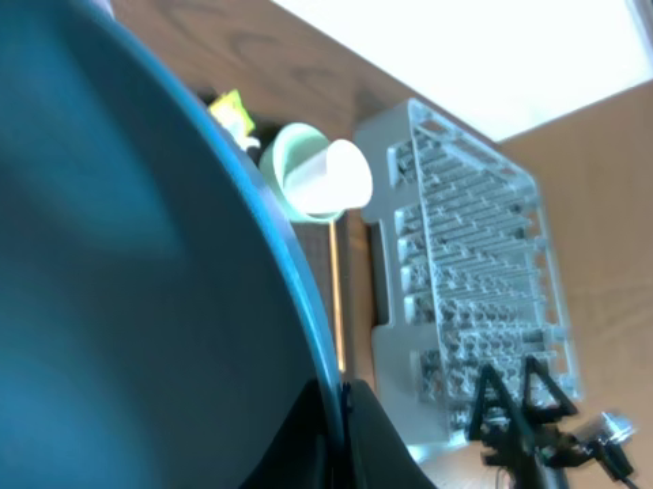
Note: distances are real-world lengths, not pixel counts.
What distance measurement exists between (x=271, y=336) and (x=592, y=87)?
1056mm

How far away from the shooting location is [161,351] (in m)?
0.13

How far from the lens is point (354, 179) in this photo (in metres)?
0.51

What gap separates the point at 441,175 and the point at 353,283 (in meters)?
0.30

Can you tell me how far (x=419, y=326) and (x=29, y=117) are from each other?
50.4 cm

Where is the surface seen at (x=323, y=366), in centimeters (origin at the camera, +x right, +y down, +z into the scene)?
(-0.1, 2.1, 7.7)

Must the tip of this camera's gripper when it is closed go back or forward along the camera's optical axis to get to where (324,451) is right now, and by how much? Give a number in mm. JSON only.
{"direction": "back", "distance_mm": 28}

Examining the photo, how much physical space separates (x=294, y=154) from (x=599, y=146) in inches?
31.13

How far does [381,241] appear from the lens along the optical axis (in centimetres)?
64.8

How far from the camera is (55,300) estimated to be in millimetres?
134

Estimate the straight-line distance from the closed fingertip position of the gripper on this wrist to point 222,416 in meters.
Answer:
0.04

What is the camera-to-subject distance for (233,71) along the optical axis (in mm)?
534

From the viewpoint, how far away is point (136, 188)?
0.383ft

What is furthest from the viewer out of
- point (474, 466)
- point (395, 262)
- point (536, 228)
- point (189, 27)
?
point (536, 228)

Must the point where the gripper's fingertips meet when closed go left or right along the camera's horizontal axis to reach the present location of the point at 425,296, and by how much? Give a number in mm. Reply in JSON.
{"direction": "right", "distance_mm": 126}

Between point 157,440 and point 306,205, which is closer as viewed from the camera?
point 157,440

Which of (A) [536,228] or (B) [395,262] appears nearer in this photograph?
(B) [395,262]

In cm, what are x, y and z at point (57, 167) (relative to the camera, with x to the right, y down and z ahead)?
(-7.4, -2.1, 12.2)

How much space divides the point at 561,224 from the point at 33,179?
1.07 m

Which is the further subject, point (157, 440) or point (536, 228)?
point (536, 228)

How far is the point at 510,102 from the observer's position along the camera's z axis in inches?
37.30

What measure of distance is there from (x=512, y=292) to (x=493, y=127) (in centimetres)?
41.5

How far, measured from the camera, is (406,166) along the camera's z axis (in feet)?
2.01

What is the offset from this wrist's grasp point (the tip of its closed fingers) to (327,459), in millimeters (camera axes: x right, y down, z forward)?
(0, 0, -26)

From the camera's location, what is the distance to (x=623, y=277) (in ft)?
2.98

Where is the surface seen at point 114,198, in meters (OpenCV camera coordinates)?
(-0.058, -0.012, 0.121)

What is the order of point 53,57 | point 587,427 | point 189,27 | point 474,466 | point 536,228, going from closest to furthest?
point 53,57 → point 587,427 → point 189,27 → point 474,466 → point 536,228
